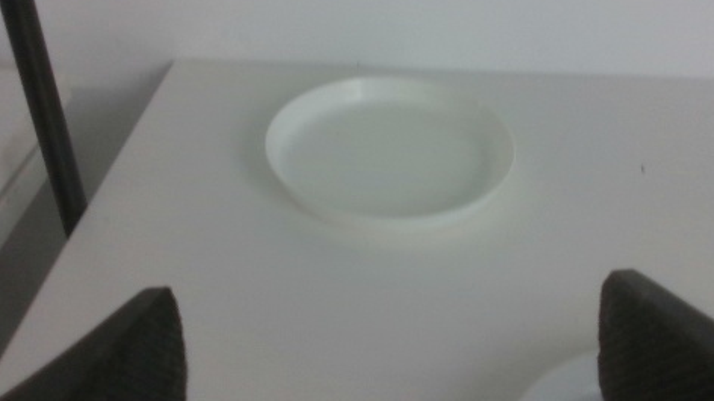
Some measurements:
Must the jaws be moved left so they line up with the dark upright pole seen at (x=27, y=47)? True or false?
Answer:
True
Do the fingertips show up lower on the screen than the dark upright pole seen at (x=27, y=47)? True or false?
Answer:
True
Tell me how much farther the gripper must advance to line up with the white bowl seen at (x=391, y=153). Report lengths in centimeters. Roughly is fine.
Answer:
40
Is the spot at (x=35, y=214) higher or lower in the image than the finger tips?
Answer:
Higher
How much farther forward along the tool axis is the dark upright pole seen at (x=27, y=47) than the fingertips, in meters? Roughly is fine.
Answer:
0.30
